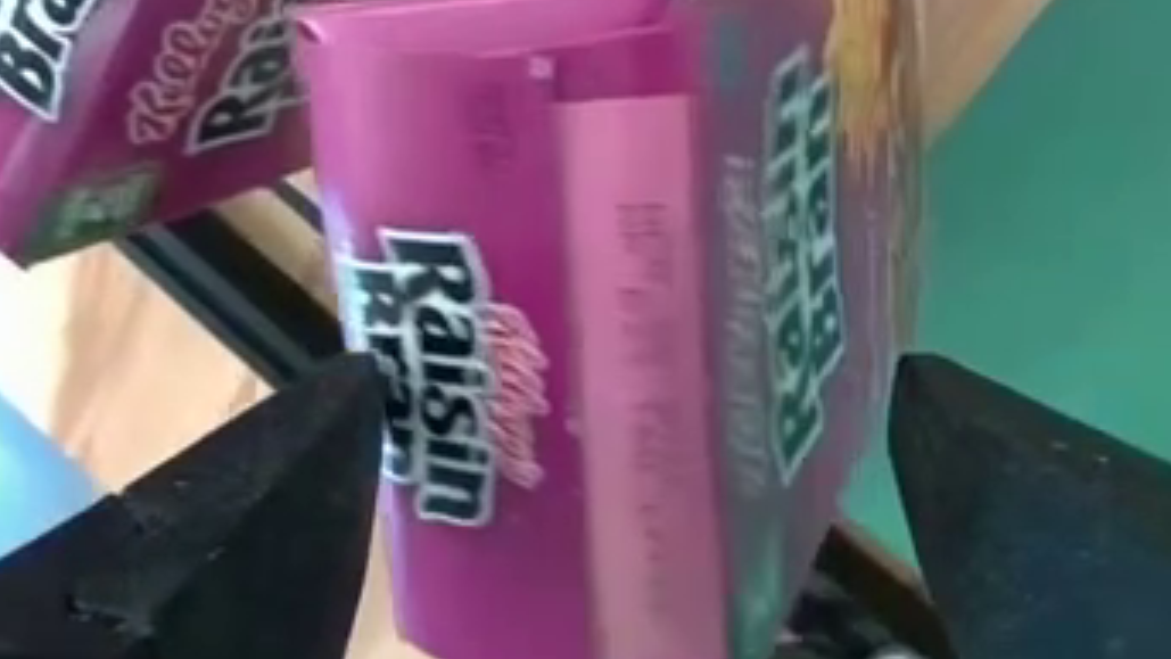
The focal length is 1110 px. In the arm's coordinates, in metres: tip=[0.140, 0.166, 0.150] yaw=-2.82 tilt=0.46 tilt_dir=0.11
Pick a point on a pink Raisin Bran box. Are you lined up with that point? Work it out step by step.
Pink Raisin Bran box: at (612, 353)
Spot straight below the gripper: (640, 401)
Gap right in the picture: about 0.001 m
Gap up in the picture: about 0.010 m
Picture right, in the arm's axes = (cos(yaw), sin(yaw)) = (cos(-2.82), sin(-2.82)) = (-0.949, -0.316)
Picture up, in the arm's axes = (-sin(yaw), cos(yaw)) = (0.316, -0.949)
Move = gap right * picture right + gap up * picture up = 0.001 * (-0.949, -0.316) + 0.010 * (0.316, -0.949) = (0.002, -0.010) m
New position = tip + move = (0.140, 0.166) + (0.002, -0.010) = (0.142, 0.156) m
Length of the move = sqrt(0.002^2 + (-0.010)^2) = 0.010 m
Lined up (within 0.02 m)? 0.010 < 0.02, so yes
